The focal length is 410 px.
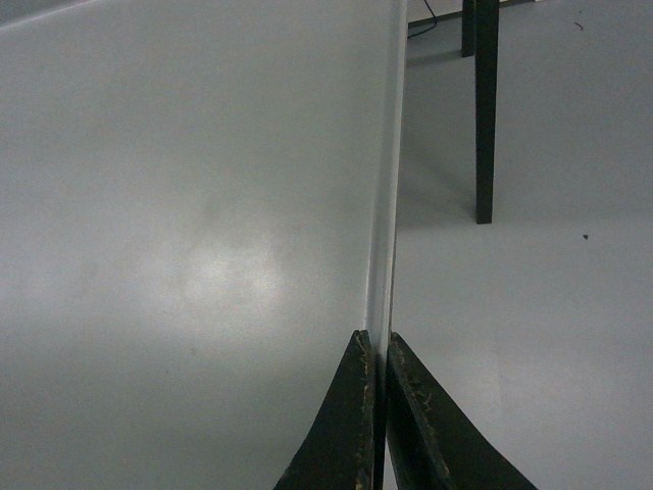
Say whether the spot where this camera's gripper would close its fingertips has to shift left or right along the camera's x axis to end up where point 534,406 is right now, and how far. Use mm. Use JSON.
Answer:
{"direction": "right", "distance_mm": 398}

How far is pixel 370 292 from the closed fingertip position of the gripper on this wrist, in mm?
15

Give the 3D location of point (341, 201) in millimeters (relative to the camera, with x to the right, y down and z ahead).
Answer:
(2, -15, 119)

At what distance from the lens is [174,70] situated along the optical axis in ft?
0.530

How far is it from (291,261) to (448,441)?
67 millimetres

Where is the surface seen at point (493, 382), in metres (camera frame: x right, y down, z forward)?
(0.334, 0.275, 0.860)

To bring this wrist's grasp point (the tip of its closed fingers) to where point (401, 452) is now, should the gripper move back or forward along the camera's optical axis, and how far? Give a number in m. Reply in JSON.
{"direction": "back", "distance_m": 0.025}

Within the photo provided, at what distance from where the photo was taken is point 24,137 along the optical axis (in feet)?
0.599

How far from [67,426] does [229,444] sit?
0.059 m

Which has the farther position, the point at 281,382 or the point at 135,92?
the point at 135,92

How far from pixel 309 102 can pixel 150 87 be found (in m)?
0.073

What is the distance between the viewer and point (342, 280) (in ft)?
0.364

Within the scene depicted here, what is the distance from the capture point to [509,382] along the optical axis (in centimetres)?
85.2

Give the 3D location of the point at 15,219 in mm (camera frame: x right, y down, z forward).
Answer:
(-130, -13, 166)

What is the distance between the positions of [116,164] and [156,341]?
0.074 metres

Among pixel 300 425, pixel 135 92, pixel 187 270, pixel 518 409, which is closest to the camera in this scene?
pixel 300 425

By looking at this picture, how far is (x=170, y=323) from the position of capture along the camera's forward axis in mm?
124

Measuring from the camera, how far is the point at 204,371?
0.380 feet

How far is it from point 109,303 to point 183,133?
6.5cm

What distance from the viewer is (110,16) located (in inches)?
7.41

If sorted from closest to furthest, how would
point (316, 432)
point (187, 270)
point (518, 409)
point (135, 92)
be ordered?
point (316, 432) < point (187, 270) < point (135, 92) < point (518, 409)

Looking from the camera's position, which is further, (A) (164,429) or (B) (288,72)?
(B) (288,72)

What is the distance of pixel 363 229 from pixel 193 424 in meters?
0.072

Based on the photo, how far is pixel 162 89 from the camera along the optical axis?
16.0 cm

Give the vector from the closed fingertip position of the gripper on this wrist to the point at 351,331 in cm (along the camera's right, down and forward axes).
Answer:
(-0.5, -0.3, 0.4)

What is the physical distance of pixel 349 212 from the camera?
117mm
